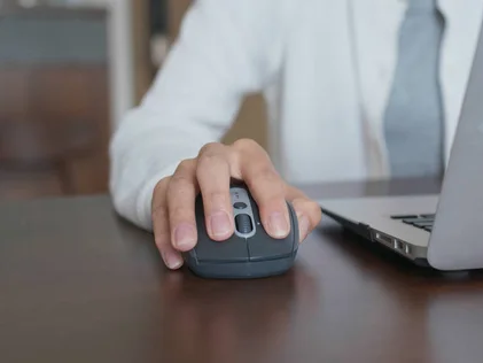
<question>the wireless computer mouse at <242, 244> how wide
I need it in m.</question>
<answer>0.065 metres</answer>
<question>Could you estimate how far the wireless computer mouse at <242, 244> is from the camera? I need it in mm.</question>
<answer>690 millimetres</answer>
